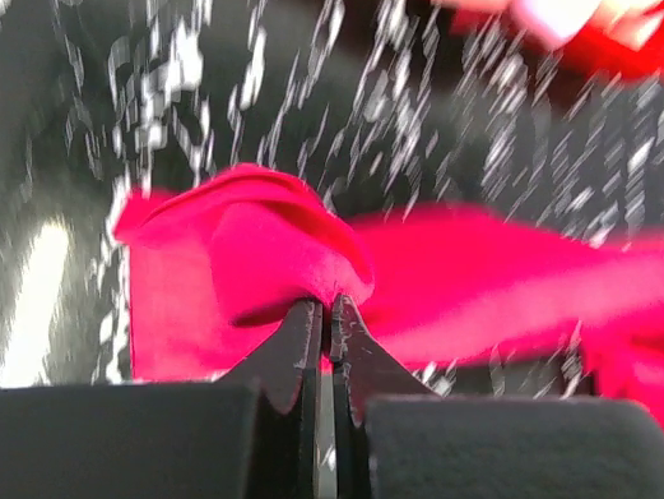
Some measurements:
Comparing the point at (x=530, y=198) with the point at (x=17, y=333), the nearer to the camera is the point at (x=17, y=333).
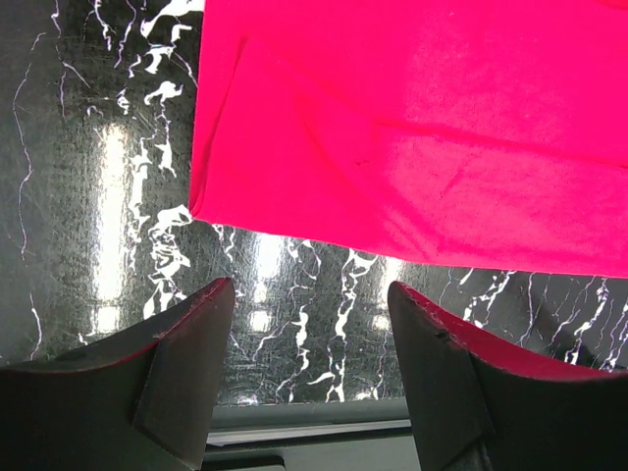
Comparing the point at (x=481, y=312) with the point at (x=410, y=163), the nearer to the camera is the point at (x=410, y=163).
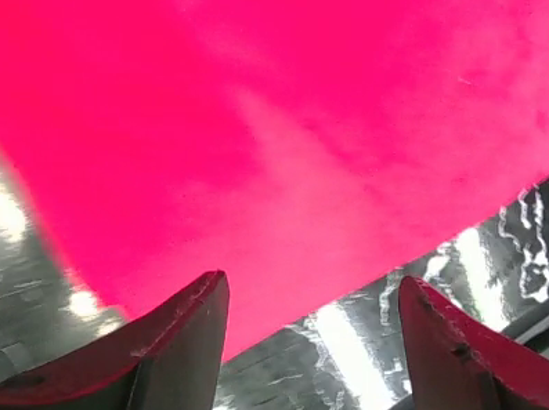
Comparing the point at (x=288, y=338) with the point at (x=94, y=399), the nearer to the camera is the point at (x=94, y=399).
